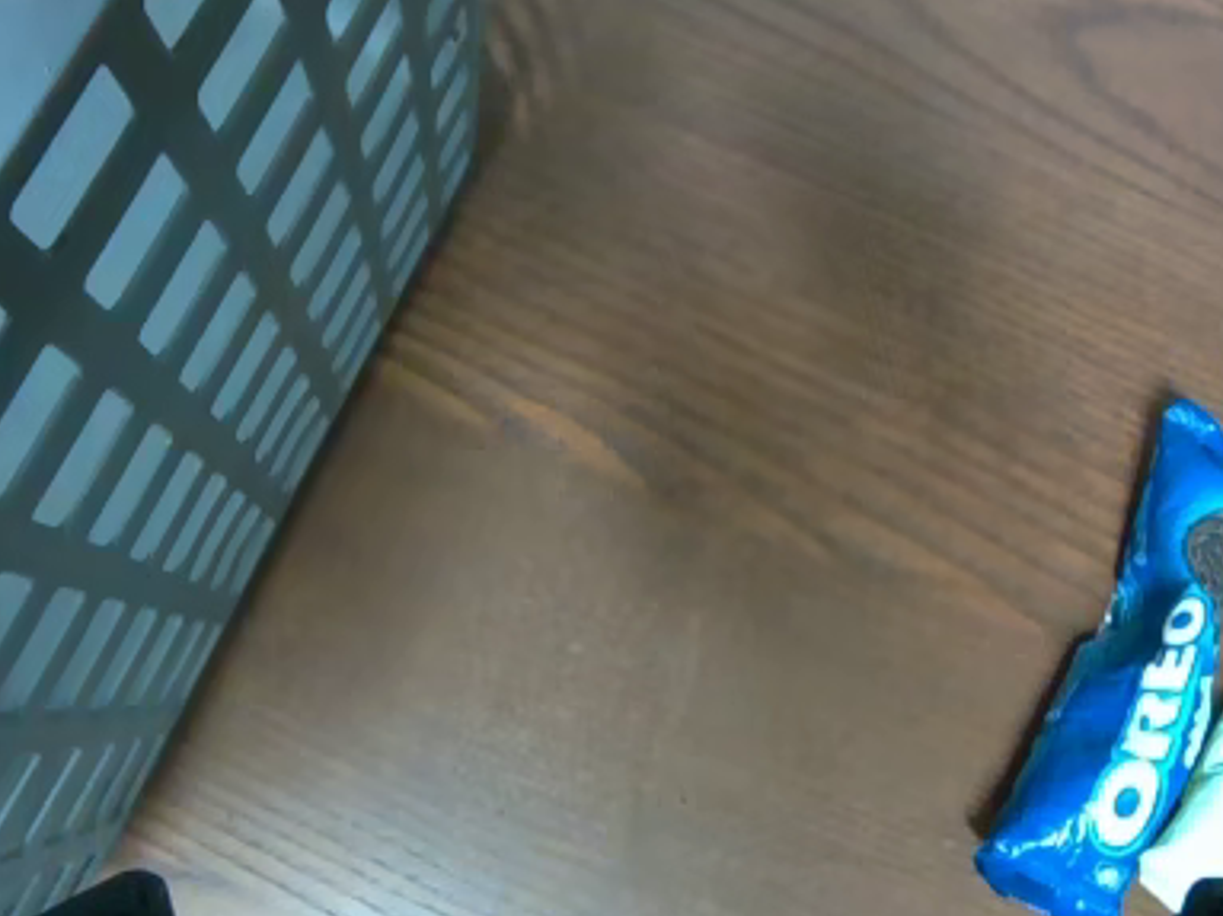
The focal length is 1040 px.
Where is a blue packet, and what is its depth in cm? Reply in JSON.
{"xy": [1128, 719], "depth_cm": 34.3}
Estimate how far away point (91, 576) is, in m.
0.231
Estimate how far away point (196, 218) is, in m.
0.200
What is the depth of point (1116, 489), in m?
0.399
